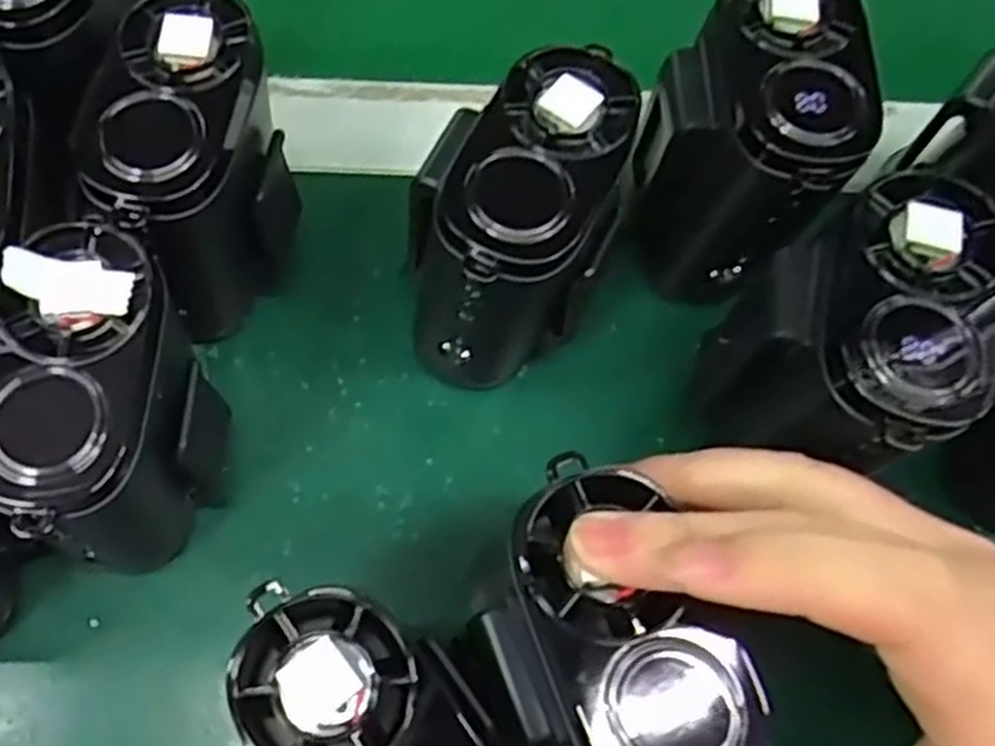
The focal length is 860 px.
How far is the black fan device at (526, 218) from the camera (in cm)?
24.6
